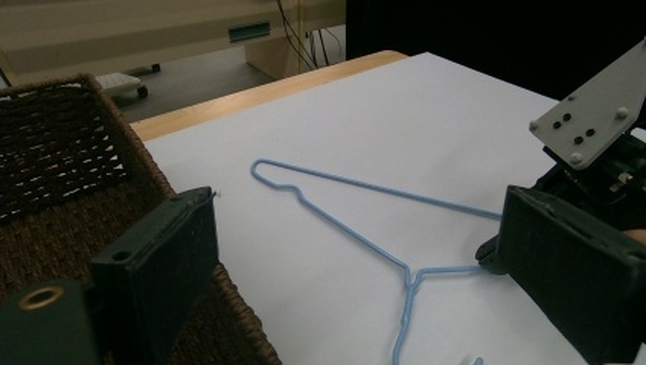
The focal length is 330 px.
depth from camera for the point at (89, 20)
About 1141 mm.
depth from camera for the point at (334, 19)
About 1764 mm.
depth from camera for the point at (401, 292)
About 271 mm.
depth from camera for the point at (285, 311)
About 255 mm.
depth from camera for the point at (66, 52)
About 1143 mm.
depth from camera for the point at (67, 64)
About 1160 mm.
